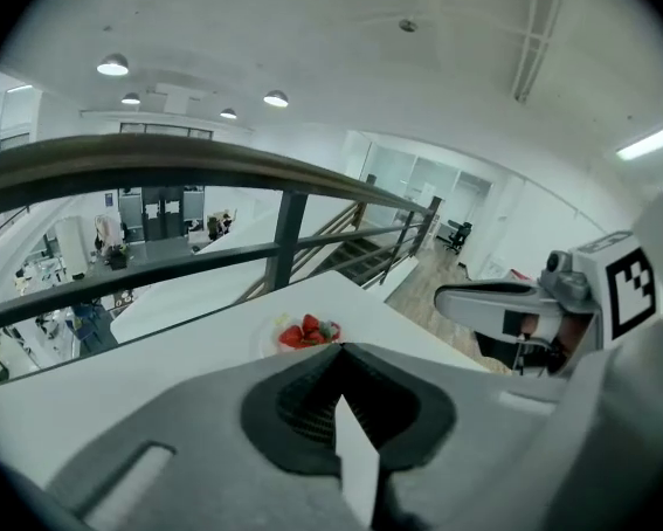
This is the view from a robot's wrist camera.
> What's the z-distance of point (388, 280) from the camera?
2.02 m.
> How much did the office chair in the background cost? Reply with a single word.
Unknown
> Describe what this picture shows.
A wide-angle view past a gripper shows a plate of red strawberry-like fruit on a white surface beside a dark metal railing, with an office-like interior beyond.
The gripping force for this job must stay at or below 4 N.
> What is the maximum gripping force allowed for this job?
The maximum gripping force allowed is 4 N.
> Estimate how far from the lens the strawberries near (311, 331) is.
0.27 m.
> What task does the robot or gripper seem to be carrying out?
It seems to be reaching toward a plate of red fruit on a white surface, perhaps to pick some up.
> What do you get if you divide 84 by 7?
Dividing 84 by 7 gives 12.
